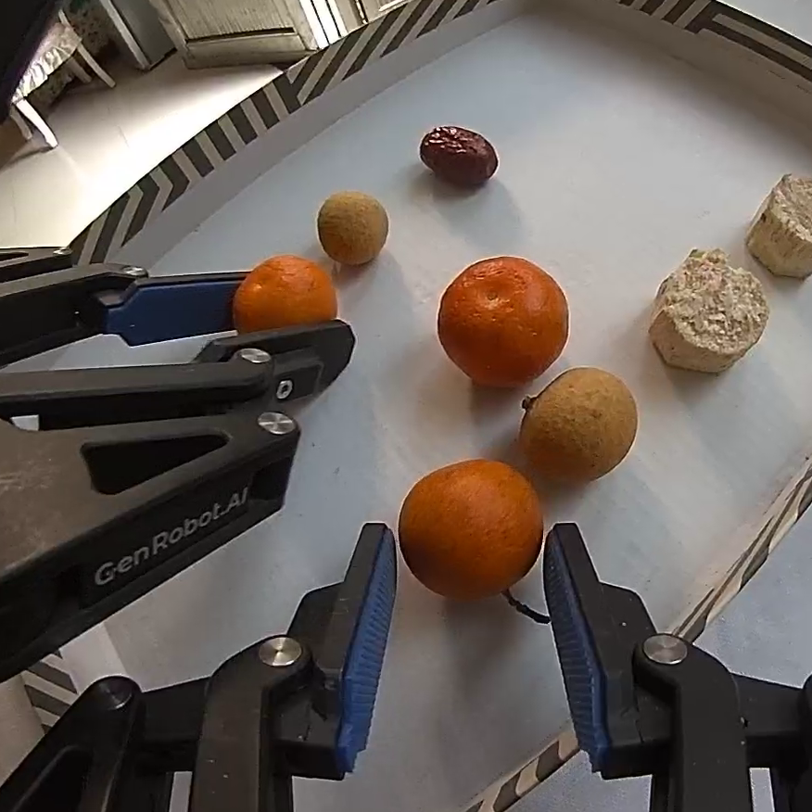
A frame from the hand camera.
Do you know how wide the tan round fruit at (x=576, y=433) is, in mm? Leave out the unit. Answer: 27
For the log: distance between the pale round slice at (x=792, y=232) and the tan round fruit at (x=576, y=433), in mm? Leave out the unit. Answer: 92
